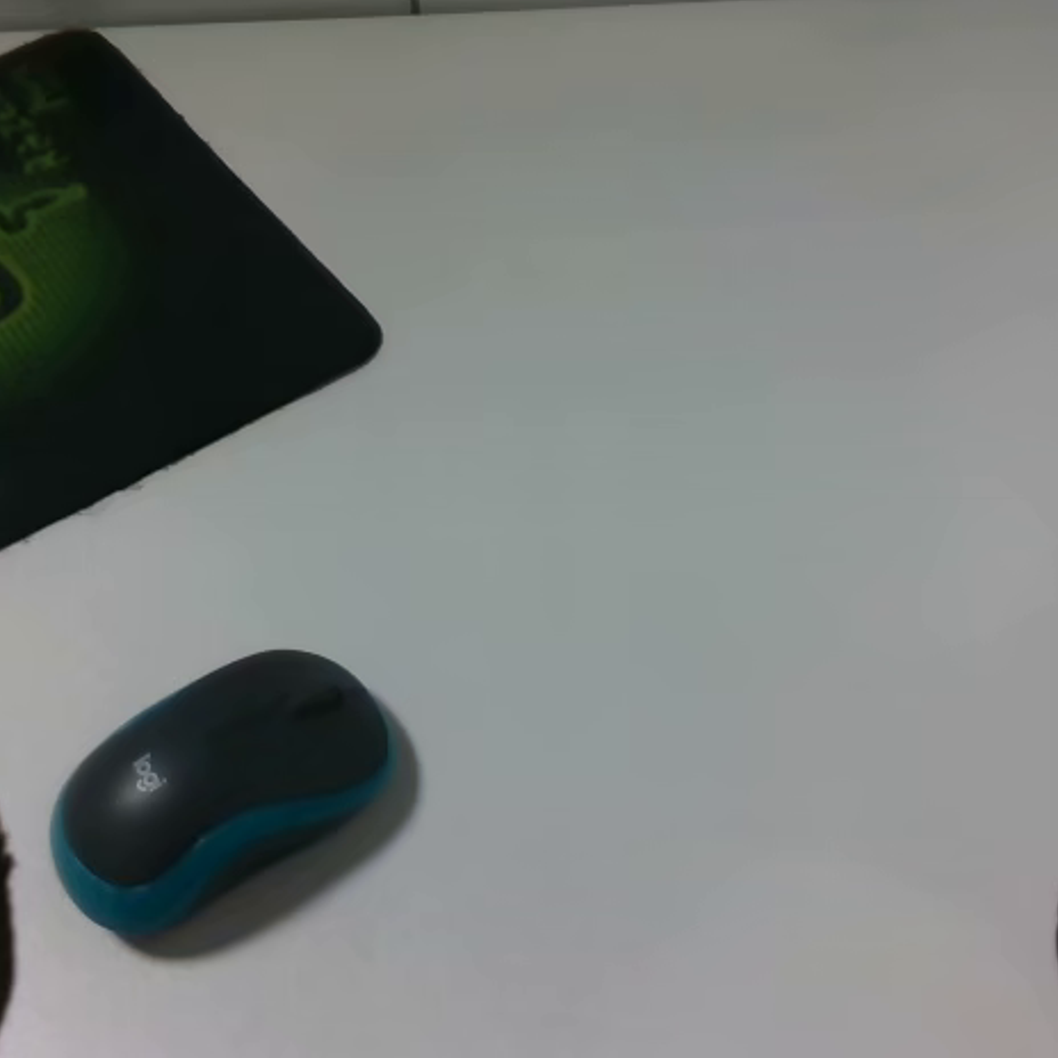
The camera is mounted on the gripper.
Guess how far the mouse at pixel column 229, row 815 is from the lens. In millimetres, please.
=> 368
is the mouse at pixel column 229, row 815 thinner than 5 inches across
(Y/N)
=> Y.
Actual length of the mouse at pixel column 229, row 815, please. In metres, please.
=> 0.097
